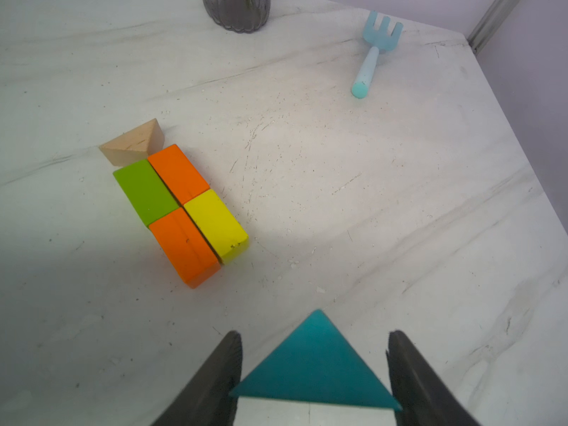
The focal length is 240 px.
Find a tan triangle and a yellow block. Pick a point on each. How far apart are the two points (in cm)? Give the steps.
Tan triangle: pixel (134, 142), depth ≈ 23.4 cm
Yellow block: pixel (217, 221), depth ≈ 22.1 cm
Gap across the image ≈ 11.3 cm
Depth gap = 23.4 - 22.1 = 1.3 cm
Straight-line distance = √(gap across the image² + depth gap²) = √(11.3² + 1.3²) = 11.4 cm
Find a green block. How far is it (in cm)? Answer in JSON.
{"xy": [145, 191], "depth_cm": 21.7}
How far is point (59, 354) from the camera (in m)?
0.18
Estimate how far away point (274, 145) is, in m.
0.31
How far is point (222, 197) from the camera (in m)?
0.26
